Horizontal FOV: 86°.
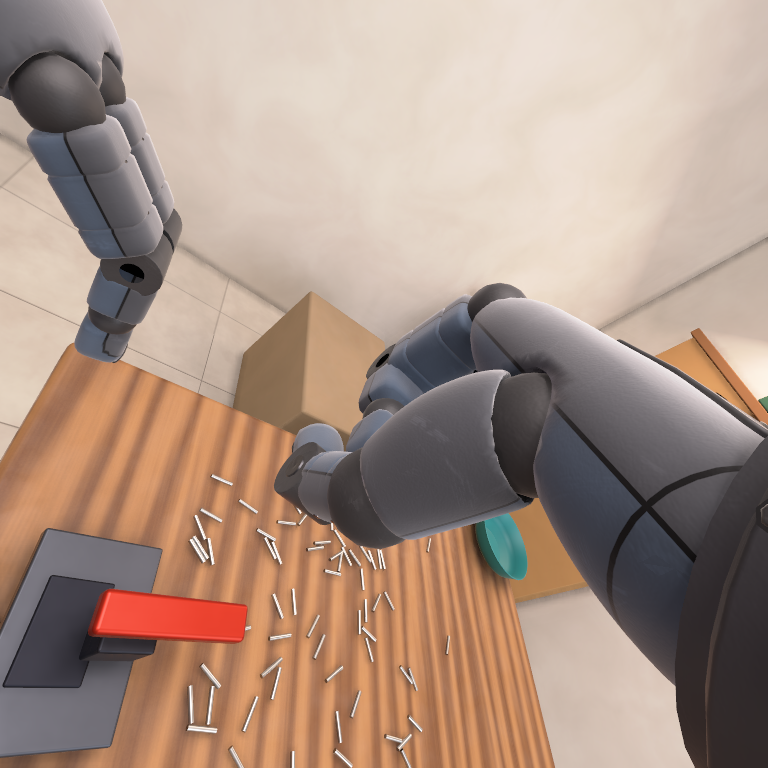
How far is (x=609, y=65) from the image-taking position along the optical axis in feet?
4.730

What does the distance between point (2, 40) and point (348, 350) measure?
1.493m

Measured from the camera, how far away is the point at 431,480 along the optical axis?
76 mm

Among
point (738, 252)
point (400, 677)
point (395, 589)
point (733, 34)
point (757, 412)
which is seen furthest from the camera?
point (738, 252)

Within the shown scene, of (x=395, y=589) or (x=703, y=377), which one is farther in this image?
(x=703, y=377)

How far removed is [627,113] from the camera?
156.4 cm

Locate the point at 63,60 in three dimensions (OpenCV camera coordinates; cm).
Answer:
(-7.3, -7.4, 9.4)

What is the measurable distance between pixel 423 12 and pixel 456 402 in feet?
5.580

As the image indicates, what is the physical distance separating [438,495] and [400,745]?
77.4 cm

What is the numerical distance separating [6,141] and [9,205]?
0.314 m

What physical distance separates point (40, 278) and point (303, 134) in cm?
102.6

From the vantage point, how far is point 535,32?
1.357 meters

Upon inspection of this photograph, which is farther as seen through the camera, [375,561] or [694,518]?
[375,561]

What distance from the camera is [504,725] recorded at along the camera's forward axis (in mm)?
832

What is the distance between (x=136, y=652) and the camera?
0.380m

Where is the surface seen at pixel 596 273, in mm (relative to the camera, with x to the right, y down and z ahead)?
(1106, -575, 2140)

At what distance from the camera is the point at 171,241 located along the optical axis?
13.8cm

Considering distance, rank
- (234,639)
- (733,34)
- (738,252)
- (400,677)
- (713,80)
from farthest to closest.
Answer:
(738,252)
(713,80)
(733,34)
(400,677)
(234,639)

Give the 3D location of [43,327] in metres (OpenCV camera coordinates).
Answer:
(-1.045, -0.173, 1.263)

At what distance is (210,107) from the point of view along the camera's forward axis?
145.6 cm

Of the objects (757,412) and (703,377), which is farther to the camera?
(703,377)

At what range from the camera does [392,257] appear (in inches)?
78.00

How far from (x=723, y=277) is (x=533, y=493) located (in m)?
2.709
